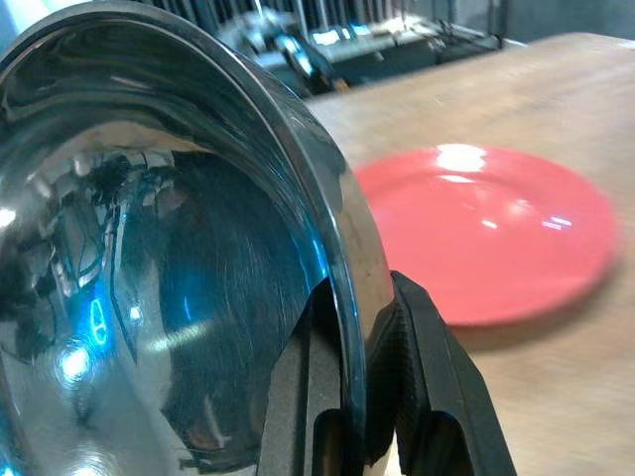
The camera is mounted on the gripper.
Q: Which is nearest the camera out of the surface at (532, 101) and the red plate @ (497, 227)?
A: the red plate @ (497, 227)
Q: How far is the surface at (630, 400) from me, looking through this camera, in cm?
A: 18.2 cm
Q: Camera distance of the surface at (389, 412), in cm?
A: 7.3 cm
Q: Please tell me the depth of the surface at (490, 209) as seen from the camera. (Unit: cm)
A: 30.3 cm
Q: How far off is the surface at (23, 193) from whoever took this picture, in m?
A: 0.150 m
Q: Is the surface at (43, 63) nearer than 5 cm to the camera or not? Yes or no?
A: no
